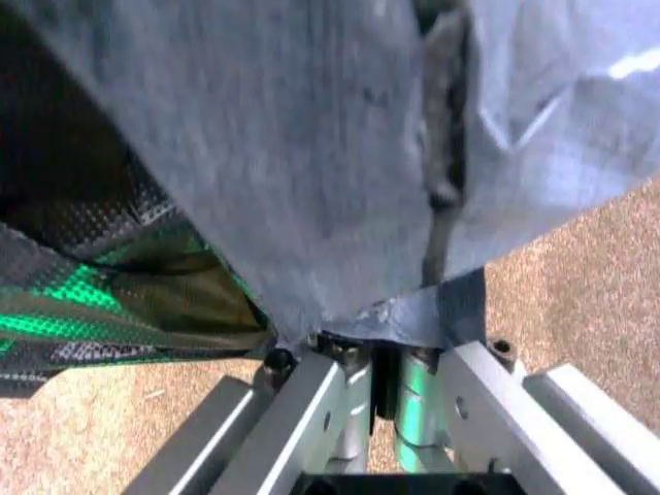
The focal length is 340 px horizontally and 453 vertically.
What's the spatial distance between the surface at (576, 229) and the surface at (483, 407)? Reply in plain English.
The distance from the surface at (576, 229) to the surface at (483, 407) is 36.2 cm.
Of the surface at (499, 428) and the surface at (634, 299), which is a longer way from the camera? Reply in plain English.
Of the surface at (499, 428) and the surface at (634, 299), the more distant from the viewpoint is the surface at (634, 299).
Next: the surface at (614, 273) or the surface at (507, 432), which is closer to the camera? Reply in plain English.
Comparing the surface at (614, 273) and the surface at (507, 432), the smaller distance from the camera belongs to the surface at (507, 432).
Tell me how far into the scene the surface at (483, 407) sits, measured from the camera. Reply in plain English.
The camera is separated from the surface at (483, 407) by 7.0 cm.
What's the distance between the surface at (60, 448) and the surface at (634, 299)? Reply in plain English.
As the crow flies, the surface at (60, 448) to the surface at (634, 299) is 54.7 cm.
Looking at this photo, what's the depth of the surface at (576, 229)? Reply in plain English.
The surface at (576, 229) sits 34.8 cm from the camera.
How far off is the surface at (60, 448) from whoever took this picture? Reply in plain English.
The distance from the camera to the surface at (60, 448) is 29.0 cm.
